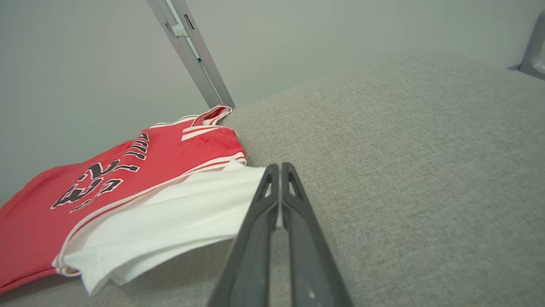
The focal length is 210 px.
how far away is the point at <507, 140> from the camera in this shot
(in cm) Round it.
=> I'd estimate 15 cm.
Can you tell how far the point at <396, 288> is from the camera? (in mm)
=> Its depth is about 107 mm.
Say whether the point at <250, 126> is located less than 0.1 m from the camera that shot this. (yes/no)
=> no
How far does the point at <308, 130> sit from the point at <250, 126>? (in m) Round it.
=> Roughly 0.08 m in a straight line.
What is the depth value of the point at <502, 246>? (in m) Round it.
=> Around 0.11 m.
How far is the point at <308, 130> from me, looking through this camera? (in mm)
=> The point at <308, 130> sits about 226 mm away.
